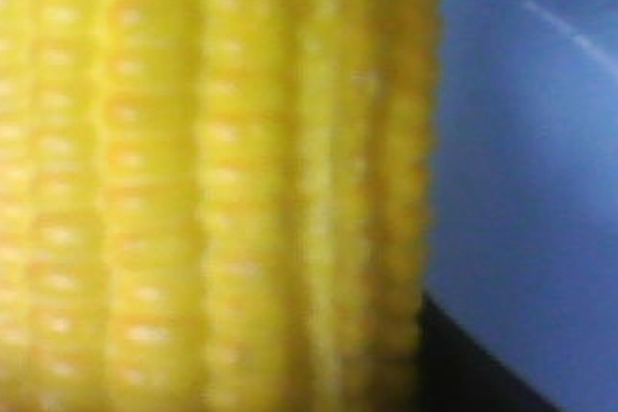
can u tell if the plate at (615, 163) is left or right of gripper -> Confirmed: right.
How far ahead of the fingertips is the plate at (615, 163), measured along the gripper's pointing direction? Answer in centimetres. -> 2.5 cm or so.
